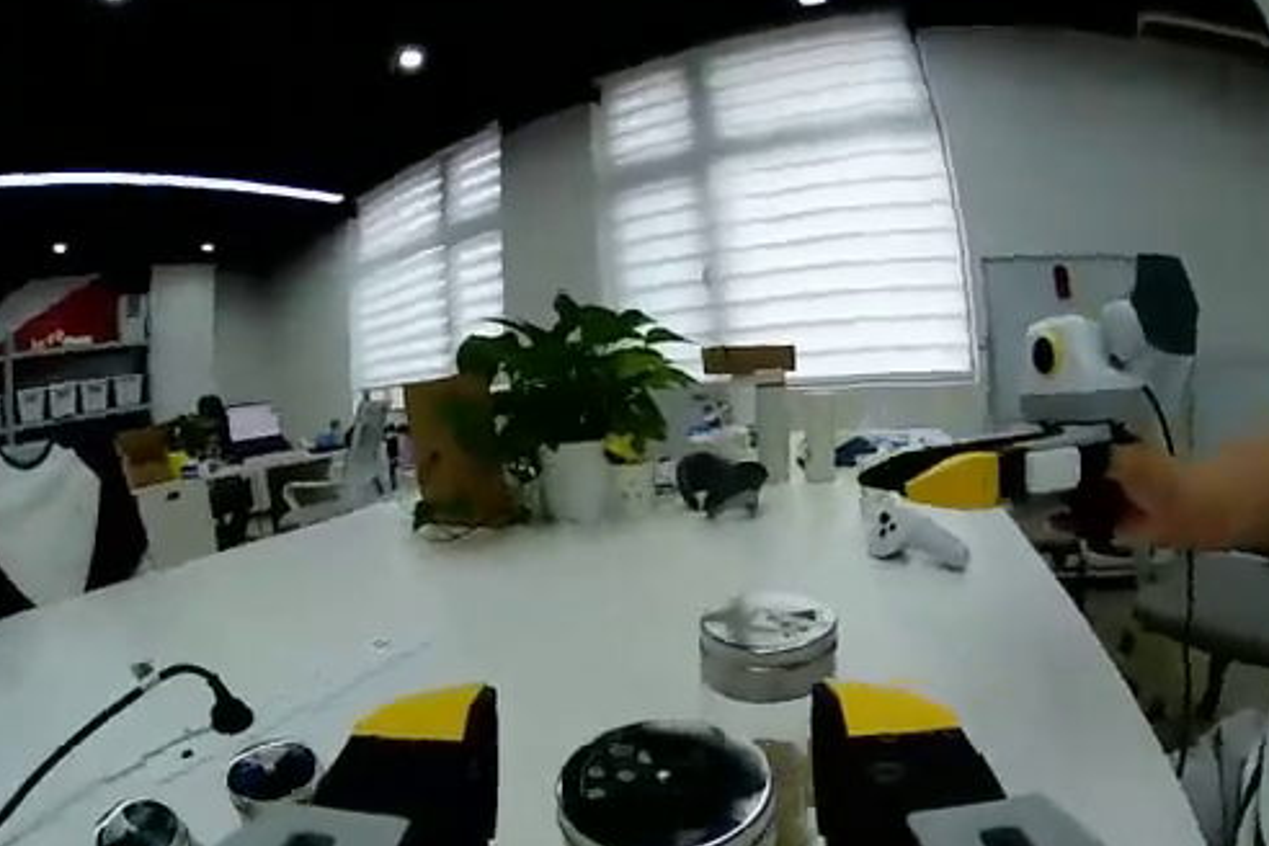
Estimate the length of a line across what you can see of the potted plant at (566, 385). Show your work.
Actual span ≈ 29.7 cm
Opposite edges: (506, 465), (622, 313)
Apparent span = √((622 - 506)² + (465 - 313)²) = 191 px
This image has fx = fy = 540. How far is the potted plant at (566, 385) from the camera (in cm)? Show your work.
Depth = focal length · actual span / apparent span = 540 · 29.7 / 191 = 84.0 cm
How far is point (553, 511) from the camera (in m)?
0.863
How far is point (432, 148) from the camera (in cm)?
300.7
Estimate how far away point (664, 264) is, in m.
2.490
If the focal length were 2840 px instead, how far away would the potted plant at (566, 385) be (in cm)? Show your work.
Depth = focal length · actual span / apparent span = 2840 · 29.7 / 191 = 441.6 cm
